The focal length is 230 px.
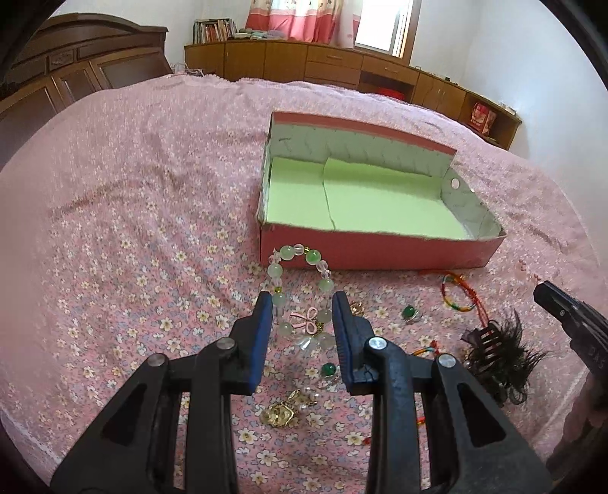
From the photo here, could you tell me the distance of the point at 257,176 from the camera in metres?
0.289

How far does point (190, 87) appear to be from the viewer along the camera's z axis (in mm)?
733

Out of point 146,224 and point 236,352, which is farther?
point 146,224

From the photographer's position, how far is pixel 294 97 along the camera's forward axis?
0.507 meters

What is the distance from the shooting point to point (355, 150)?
0.283 meters

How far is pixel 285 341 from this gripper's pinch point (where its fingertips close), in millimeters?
45

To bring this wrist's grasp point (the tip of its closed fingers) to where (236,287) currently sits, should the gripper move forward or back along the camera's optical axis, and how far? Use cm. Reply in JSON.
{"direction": "forward", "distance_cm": 4.6}

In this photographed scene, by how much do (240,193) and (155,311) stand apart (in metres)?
0.153

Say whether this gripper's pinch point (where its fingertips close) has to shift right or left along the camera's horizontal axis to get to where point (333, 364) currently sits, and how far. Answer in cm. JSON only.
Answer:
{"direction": "right", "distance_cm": 2.3}

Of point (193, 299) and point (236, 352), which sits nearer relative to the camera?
point (236, 352)

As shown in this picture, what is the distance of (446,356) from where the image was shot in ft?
0.206

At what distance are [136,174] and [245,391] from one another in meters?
0.329

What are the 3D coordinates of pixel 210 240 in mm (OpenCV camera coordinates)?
(-81, -2, 202)

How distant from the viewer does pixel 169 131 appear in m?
0.359

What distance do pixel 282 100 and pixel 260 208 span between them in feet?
1.438

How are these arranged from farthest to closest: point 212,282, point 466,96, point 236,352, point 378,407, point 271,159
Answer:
point 466,96 > point 271,159 > point 212,282 > point 236,352 > point 378,407

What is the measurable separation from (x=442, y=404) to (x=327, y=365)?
0.105m

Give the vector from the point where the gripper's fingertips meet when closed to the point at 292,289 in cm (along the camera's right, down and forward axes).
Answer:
(-0.6, 0.2, 5.2)

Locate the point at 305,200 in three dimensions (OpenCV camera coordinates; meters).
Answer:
(0.006, -0.048, 0.262)

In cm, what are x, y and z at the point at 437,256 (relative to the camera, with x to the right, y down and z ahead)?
(12.6, 1.2, 18.9)

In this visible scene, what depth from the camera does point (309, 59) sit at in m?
1.600

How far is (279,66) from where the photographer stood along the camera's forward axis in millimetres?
1642

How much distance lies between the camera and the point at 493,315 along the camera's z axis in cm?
17.6

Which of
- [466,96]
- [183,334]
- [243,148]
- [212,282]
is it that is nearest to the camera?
[183,334]

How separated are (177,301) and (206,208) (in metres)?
0.104

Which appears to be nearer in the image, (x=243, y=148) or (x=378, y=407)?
(x=378, y=407)

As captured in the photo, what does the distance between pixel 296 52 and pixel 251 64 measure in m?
0.413
